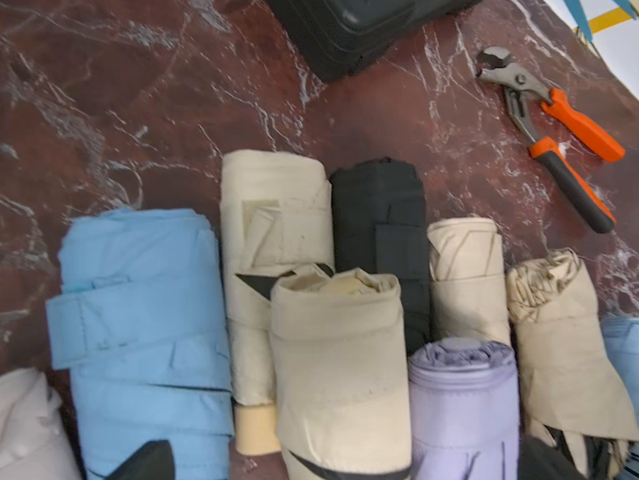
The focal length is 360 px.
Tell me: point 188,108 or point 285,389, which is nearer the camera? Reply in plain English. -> For point 188,108 versus point 285,389, closer to the camera is point 285,389.
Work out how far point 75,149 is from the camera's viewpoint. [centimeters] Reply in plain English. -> The distance from the camera to point 75,149 is 21.7 cm.
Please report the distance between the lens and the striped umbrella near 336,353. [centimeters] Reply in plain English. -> The striped umbrella near 336,353 is at a depth of 15.1 cm.
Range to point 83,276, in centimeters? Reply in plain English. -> Point 83,276 appears at a camera distance of 17.2 cm.
